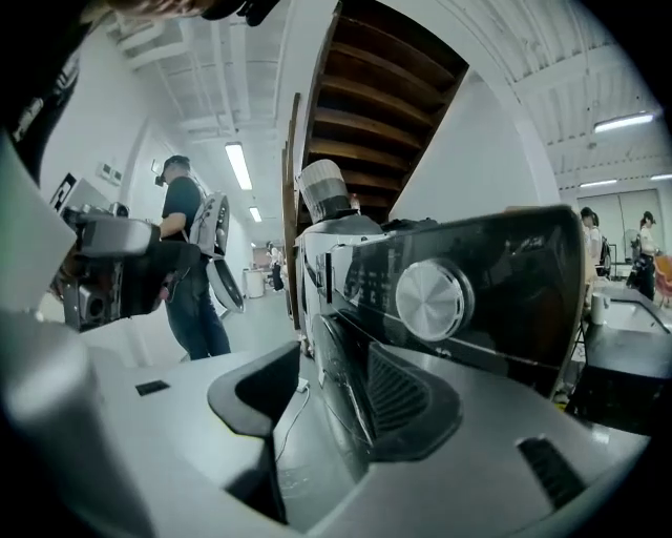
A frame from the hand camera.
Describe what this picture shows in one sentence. A wide-angle view past a gripper's dark fingers shows an appliance with a glossy black panel and a silver dial, in a white-walled room with wooden stairs and several people in the background.
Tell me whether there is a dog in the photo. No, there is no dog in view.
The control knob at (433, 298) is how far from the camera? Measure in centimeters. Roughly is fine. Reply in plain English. The camera sees the control knob at (433, 298) at a depth of 11 cm.
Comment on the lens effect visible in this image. Strong fisheye distortion with dark corners.
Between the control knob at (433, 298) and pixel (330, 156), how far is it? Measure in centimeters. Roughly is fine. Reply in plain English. The distance separating pixel (330, 156) and the control knob at (433, 298) is roughly 157 cm.
